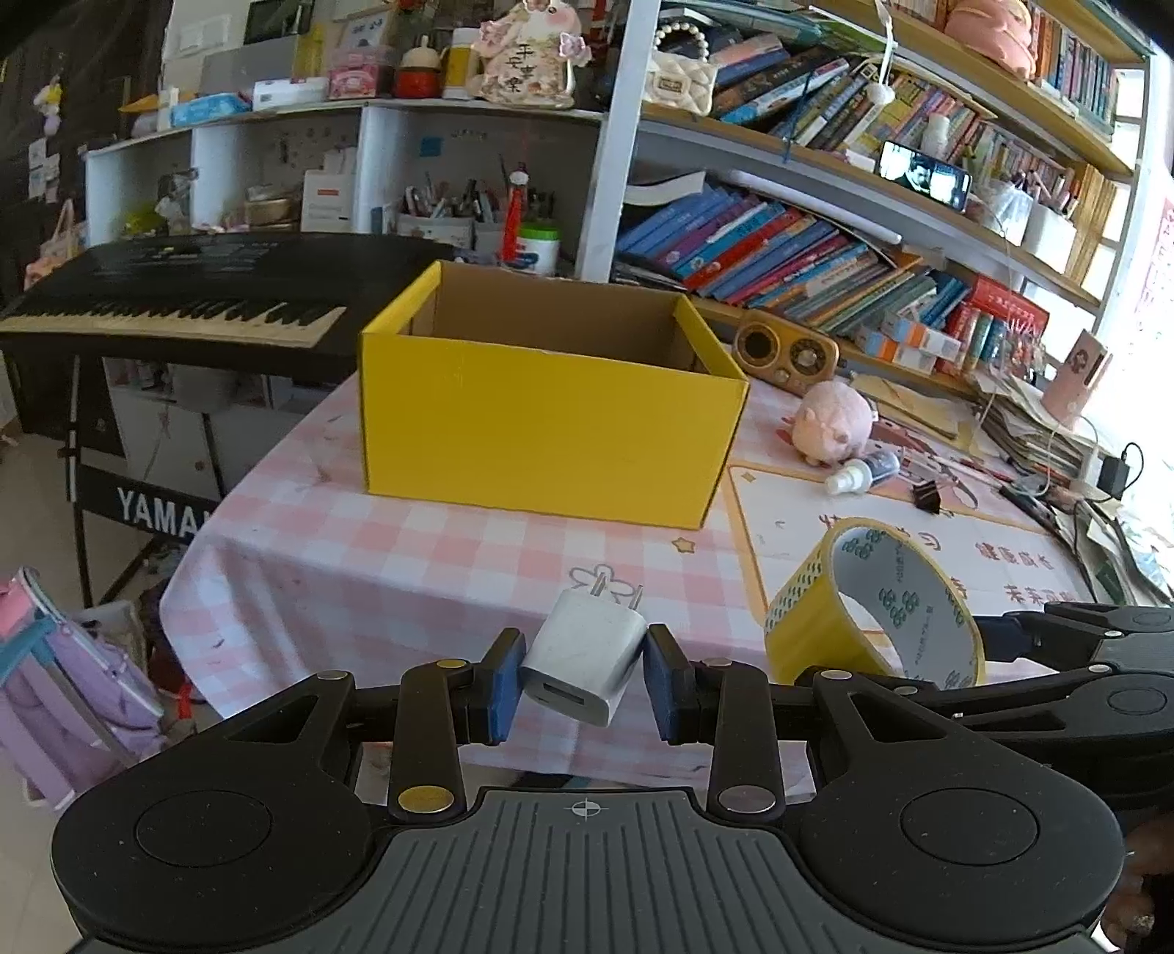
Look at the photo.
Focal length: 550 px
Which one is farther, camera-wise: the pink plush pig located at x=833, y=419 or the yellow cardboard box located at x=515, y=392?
pink plush pig
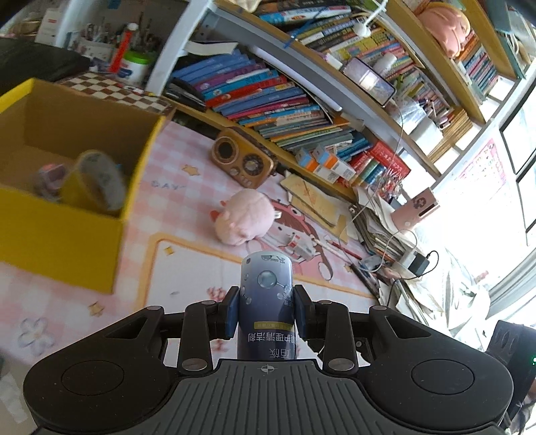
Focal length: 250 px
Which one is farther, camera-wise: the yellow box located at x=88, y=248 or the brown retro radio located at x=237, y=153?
brown retro radio
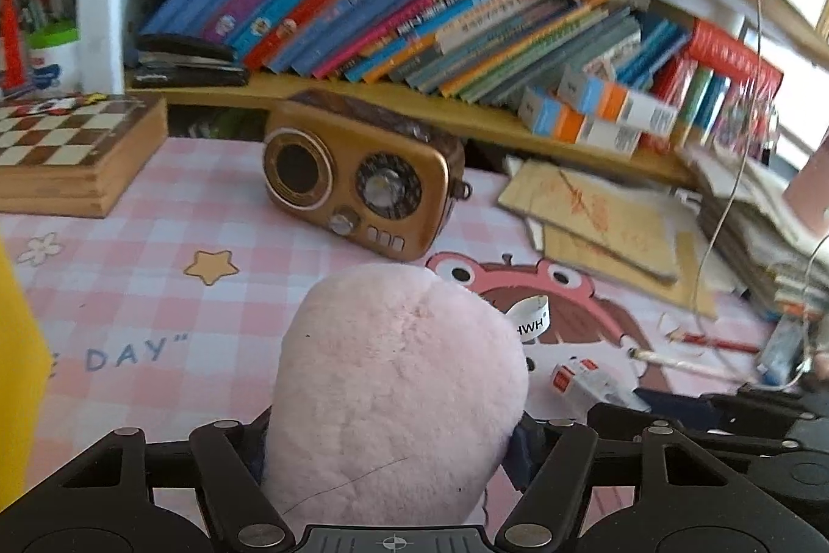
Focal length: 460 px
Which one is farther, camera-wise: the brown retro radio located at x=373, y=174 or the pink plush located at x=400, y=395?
brown retro radio
